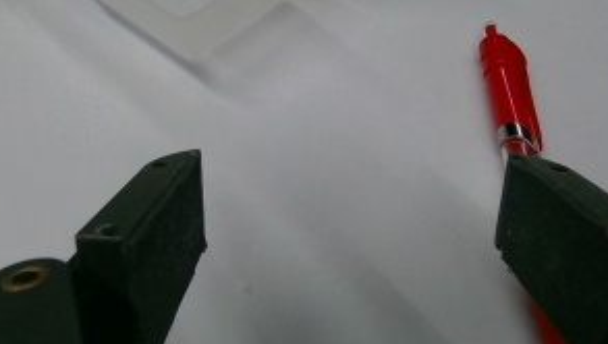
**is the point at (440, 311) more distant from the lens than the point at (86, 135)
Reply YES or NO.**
NO

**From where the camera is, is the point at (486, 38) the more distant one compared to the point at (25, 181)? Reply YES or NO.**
YES

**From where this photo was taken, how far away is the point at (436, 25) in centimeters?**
~18.7 centimetres

